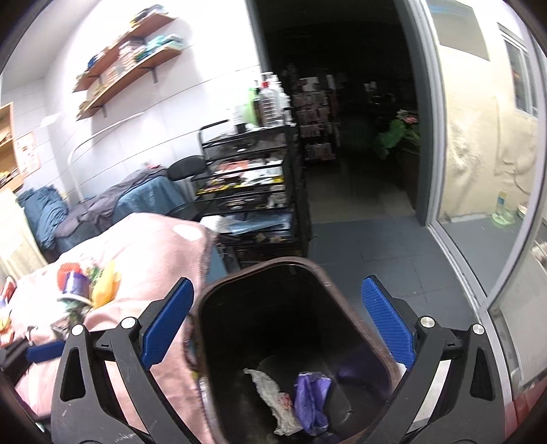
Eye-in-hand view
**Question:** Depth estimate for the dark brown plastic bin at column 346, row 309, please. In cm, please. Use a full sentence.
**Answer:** Looking through the camera, the dark brown plastic bin at column 346, row 309 is about 24.5 centimeters away.

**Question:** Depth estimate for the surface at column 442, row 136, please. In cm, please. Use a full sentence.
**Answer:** Looking through the camera, the surface at column 442, row 136 is about 91.0 centimeters away.

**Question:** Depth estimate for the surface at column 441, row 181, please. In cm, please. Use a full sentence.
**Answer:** Looking through the camera, the surface at column 441, row 181 is about 105.0 centimeters away.

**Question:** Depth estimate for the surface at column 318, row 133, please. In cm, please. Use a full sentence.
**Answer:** Looking through the camera, the surface at column 318, row 133 is about 297.0 centimeters away.

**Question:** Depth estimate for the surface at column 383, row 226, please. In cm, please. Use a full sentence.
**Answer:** Looking through the camera, the surface at column 383, row 226 is about 143.1 centimeters away.

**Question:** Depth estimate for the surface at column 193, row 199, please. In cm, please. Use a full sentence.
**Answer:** Looking through the camera, the surface at column 193, row 199 is about 137.4 centimeters away.

